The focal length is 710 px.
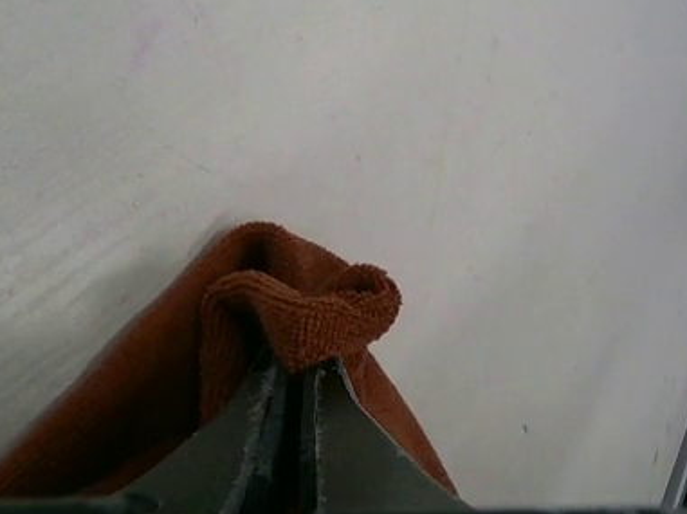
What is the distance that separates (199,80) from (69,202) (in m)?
0.041

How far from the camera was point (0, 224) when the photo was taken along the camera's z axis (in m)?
0.123

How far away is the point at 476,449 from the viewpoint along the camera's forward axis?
248 millimetres

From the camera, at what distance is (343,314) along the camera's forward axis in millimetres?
130

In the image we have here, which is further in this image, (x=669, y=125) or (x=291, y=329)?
(x=669, y=125)

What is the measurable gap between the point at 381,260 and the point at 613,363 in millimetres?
194

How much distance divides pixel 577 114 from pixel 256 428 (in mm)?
253

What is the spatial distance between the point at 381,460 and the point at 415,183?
0.139 meters

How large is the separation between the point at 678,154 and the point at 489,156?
0.745ft

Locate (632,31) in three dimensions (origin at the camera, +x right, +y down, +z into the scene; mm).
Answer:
(147, -115, 354)

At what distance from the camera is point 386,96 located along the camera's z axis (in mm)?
204

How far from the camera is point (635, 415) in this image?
37.3 cm

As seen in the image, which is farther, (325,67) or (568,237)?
(568,237)

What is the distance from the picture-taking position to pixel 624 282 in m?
0.354

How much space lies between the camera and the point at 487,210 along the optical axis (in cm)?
24.9

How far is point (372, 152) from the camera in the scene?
199 millimetres

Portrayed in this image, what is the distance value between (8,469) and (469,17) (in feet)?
0.633

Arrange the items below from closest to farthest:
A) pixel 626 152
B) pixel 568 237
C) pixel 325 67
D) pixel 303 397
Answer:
pixel 303 397 → pixel 325 67 → pixel 568 237 → pixel 626 152

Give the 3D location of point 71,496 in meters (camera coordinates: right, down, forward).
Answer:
(-0.051, 0.044, 0.131)

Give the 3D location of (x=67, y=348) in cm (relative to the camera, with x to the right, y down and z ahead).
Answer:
(-5.2, 1.7, 13.3)

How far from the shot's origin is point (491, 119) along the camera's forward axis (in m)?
0.249

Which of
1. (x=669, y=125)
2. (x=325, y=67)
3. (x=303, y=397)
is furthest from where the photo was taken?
(x=669, y=125)

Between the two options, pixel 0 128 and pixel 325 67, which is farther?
pixel 325 67
